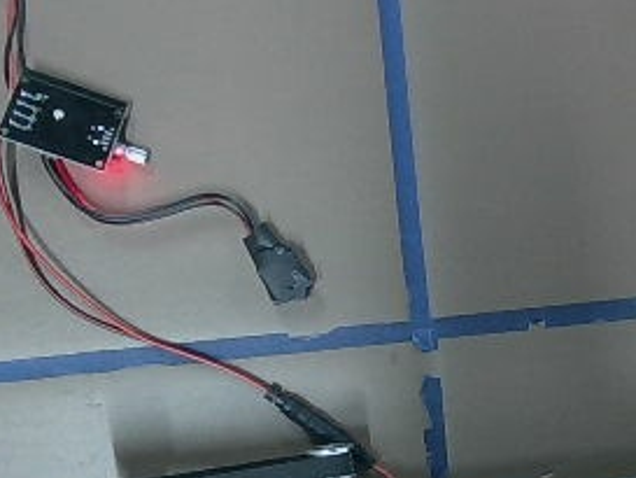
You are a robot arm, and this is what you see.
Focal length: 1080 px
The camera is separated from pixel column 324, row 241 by twenty inches.
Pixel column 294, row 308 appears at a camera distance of twenty inches.
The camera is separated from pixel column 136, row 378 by twenty inches.
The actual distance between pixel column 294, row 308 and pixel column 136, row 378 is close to three inches.
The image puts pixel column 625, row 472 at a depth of twenty inches.
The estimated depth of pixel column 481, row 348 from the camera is twenty inches.
